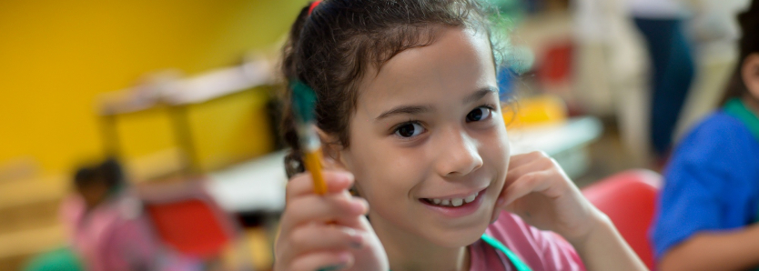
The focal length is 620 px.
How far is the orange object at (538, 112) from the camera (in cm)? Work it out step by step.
Edges: (503, 116), (566, 106)
True size ≈ 30.6 cm
Size in pixels = sqrt((566 - 503)^2 + (116 - 106)^2) = 64 px
Distance = focal length * true size / size in pixels = 620 * 30.6 / 64 = 296.4 cm
